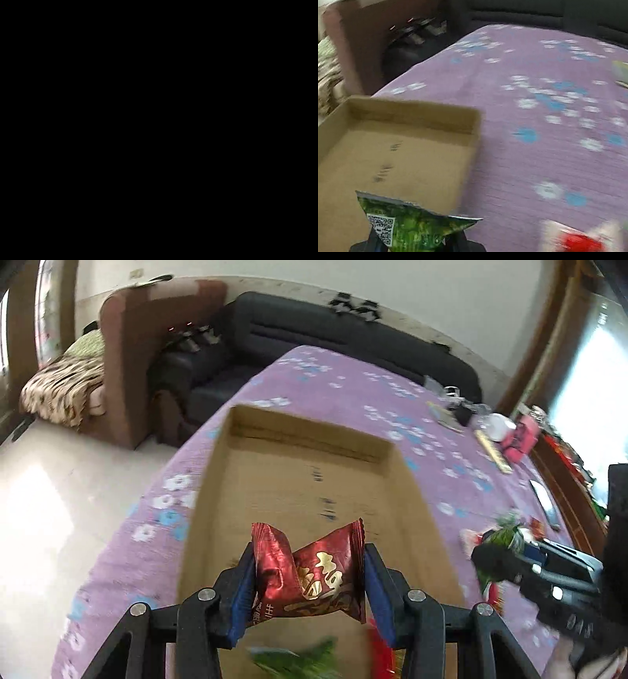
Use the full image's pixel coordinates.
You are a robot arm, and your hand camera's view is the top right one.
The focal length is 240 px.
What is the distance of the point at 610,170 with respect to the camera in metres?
0.241

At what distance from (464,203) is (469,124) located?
0.101m

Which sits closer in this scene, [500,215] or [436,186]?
[500,215]

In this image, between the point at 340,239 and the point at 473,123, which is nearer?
the point at 340,239

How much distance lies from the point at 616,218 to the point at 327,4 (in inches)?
128.34

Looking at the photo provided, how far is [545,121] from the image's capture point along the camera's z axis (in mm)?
315

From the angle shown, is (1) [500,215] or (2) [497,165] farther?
(2) [497,165]

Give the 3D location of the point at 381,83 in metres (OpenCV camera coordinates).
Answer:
(-0.553, -0.278, 1.393)

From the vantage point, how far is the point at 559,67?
447 millimetres

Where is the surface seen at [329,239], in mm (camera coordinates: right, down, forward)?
(-136, 109, 182)

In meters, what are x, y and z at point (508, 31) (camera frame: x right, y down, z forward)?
(0.108, -0.260, 0.627)

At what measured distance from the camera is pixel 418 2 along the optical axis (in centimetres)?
146.4

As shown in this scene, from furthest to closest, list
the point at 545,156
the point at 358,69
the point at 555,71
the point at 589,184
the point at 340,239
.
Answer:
the point at 358,69, the point at 555,71, the point at 545,156, the point at 589,184, the point at 340,239

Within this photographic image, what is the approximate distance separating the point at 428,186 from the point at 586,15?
1385mm

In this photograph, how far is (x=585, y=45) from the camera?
541mm

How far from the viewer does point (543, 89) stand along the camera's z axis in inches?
15.07

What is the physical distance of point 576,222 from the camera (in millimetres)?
198

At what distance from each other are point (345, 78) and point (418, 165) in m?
1.306

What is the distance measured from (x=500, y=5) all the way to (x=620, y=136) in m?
1.360

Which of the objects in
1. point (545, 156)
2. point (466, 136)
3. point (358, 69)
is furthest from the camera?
point (358, 69)

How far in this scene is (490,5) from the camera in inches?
56.10

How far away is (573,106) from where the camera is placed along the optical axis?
33.8 cm

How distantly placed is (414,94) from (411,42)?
41.71 inches
